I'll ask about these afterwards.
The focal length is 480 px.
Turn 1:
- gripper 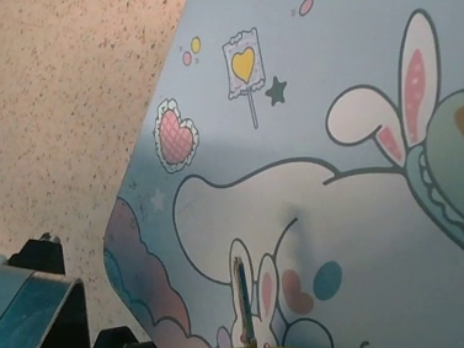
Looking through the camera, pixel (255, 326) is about 10.8 cm away.
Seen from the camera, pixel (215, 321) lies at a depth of 12.0 cm.
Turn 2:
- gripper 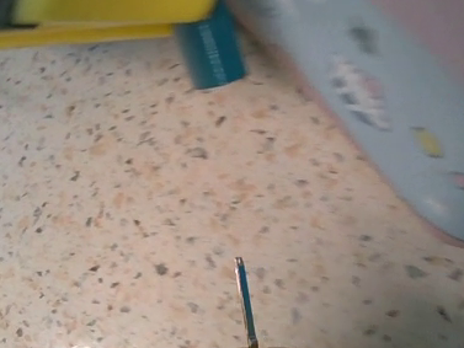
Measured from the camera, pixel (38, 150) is 17.1 cm away.
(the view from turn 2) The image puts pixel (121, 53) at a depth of 17.1 cm.
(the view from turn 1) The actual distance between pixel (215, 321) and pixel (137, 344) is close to 5.2 cm.
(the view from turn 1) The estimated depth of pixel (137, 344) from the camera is 16.0 cm.
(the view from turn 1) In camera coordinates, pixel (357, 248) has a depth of 9.1 cm.
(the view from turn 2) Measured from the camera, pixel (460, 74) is 6.3 cm away.
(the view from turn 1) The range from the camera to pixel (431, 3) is 8.5 cm.
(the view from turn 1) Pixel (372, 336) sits 8.6 cm from the camera.
